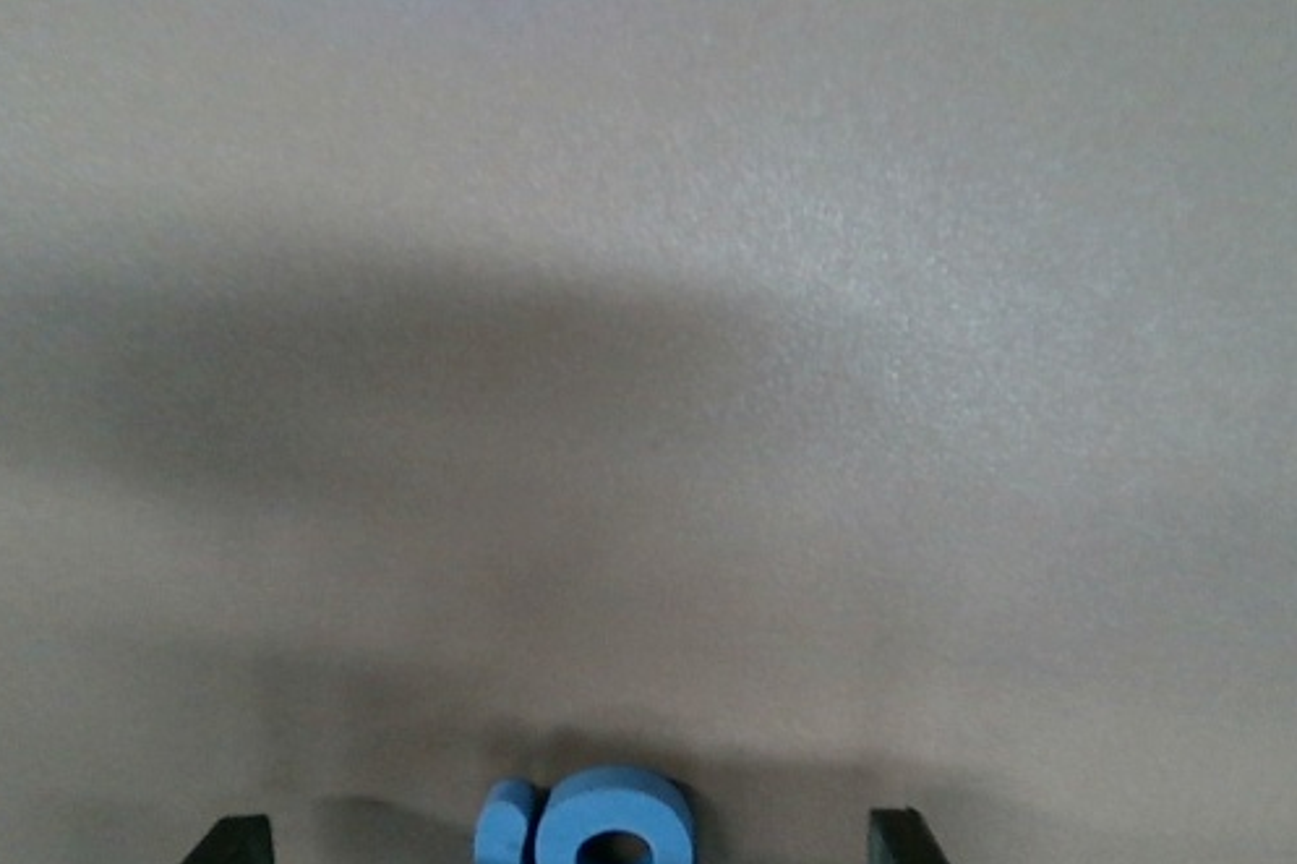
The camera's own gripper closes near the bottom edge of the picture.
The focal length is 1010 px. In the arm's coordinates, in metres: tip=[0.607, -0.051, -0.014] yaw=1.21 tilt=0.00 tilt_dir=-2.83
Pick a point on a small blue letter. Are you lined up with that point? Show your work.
Small blue letter: pixel (585, 854)
Spot straight below the gripper: (573, 828)
Error right in the image ≈ 0.003 m
Error up in the image ≈ 0.000 m
Image right, in the arm's axes = (cos(yaw), sin(yaw)) = (cos(1.21), sin(1.21)) = (0.353, 0.936)
Image up, in the arm's axes = (-sin(yaw), cos(yaw)) = (-0.936, 0.353)
Move = error right · image right + error up · image up = 0.003 · (0.353, 0.936) + 0.000 · (-0.936, 0.353) = (0.001, 0.003) m
Target = tip + move = (0.607, -0.051) + (0.001, 0.003) = (0.608, -0.048) m
Distance to move = √(0.001² + 0.003²) = 0.003 m
Lined up (within 0.02 m)? 0.003 < 0.02, so yes
